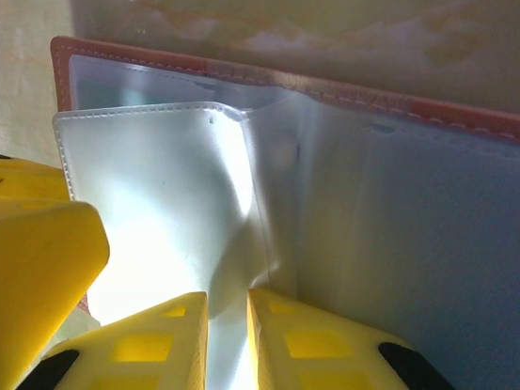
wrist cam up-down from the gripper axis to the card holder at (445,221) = up 3.7 centimetres
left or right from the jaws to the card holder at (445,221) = right
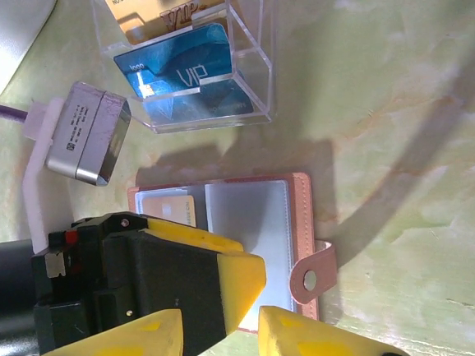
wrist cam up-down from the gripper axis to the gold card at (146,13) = up 9.3 centimetres
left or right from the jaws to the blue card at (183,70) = left
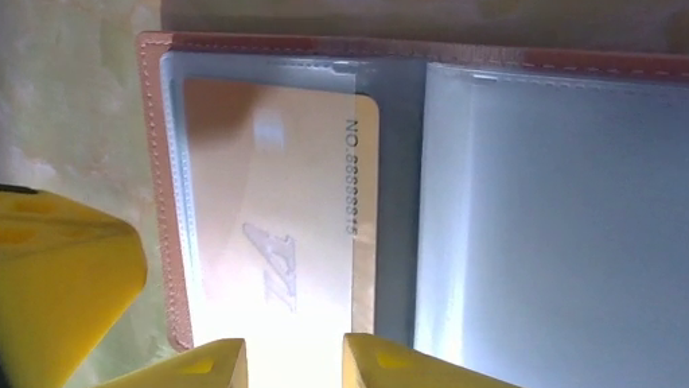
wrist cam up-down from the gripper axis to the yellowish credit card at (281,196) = up 1.4 centimetres
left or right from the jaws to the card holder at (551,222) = right
